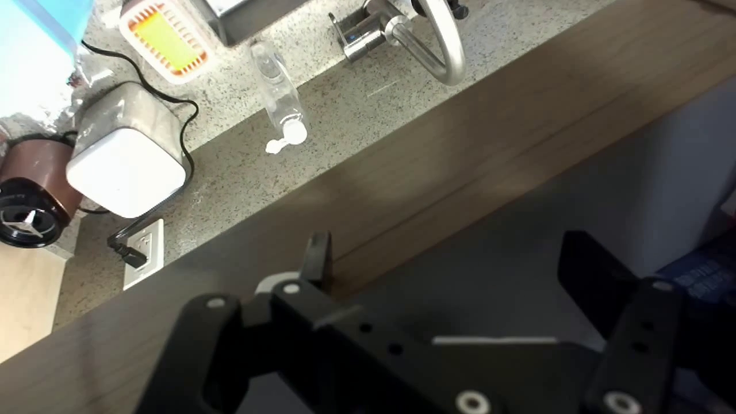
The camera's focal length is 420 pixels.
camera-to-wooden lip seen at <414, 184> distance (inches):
7
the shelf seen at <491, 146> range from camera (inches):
7
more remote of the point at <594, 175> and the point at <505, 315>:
point at <505, 315>
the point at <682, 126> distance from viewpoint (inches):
6
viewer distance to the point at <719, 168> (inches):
7
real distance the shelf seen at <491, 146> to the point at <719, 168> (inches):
4
